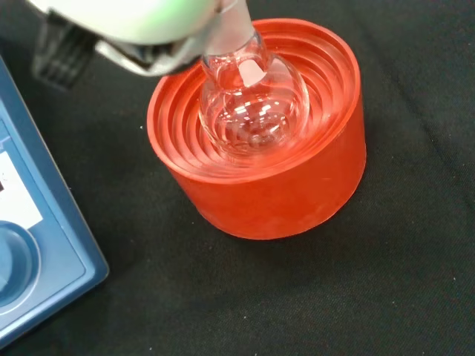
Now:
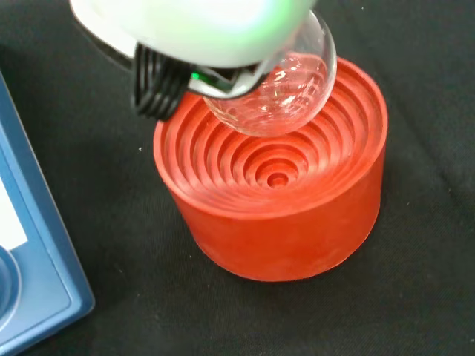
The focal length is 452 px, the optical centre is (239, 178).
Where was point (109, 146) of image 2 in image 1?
[112, 128]
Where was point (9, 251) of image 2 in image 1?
[27, 230]
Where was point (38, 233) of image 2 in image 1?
[51, 211]
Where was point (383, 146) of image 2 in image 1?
[357, 103]
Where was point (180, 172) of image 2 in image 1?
[173, 147]
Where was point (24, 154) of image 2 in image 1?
[33, 141]
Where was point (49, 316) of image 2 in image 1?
[68, 283]
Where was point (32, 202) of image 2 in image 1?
[43, 184]
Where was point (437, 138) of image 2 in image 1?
[420, 92]
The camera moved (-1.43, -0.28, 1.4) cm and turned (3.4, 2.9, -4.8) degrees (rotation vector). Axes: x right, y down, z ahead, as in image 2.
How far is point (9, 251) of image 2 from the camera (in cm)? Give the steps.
Match in image 1: (27, 230)
Lens distortion: small
Corrected for the turn = (27, 230) rotated by (-3.4, -2.9, 4.8) degrees = (-8, 239)
Shift in x = -8 − 9 = -17 px
Pixels from centre = -8 − 239 = -247 px
Depth = (focal length × move right − pixels from centre × move ahead) ÷ shift = (452 × (-1.43) − (-247) × 1.4) ÷ (-17) = (-646.36 − (-345.8)) ÷ (-17) = -300.56 ÷ (-17) = 17.7 cm
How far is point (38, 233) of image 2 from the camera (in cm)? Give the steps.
Match in image 1: (51, 211)
Lens distortion: small
Corrected for the turn = (51, 211) rotated by (-3.4, -2.9, 4.8) degrees = (19, 222)
Shift in x = 19 − 38 = -19 px
Pixels from centre = 19 − 239 = -220 px
Depth = (focal length × move right − pixels from centre × move ahead) ÷ shift = (452 × (-1.43) − (-220) × 1.4) ÷ (-19) = (-646.36 − (-308)) ÷ (-19) = -338.36 ÷ (-19) = 17.8 cm
